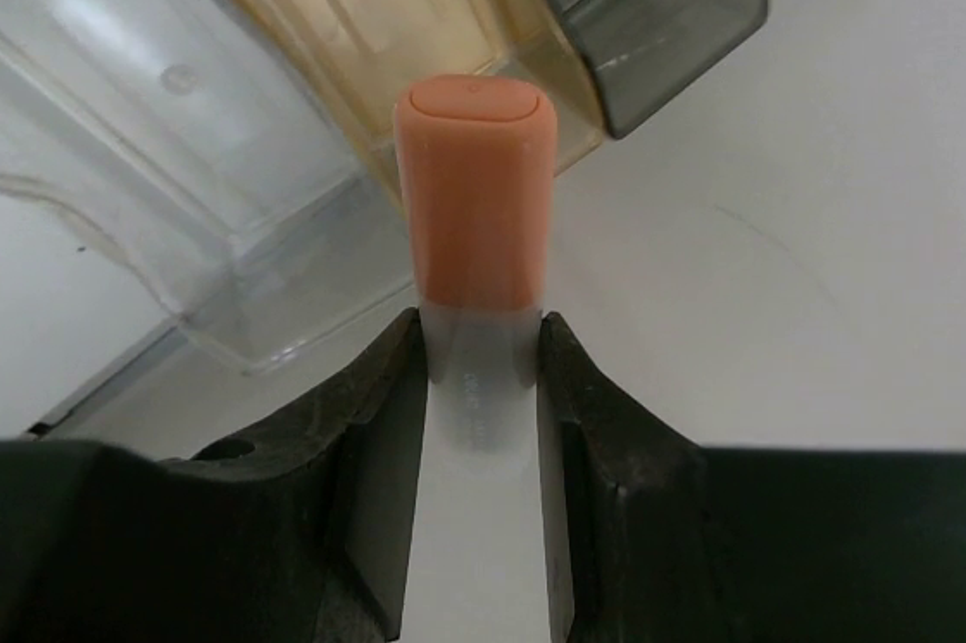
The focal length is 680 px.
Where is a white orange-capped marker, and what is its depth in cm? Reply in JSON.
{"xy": [475, 135], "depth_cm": 9.4}
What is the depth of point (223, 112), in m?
0.244
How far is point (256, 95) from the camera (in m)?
0.246
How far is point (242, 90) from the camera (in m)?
0.242
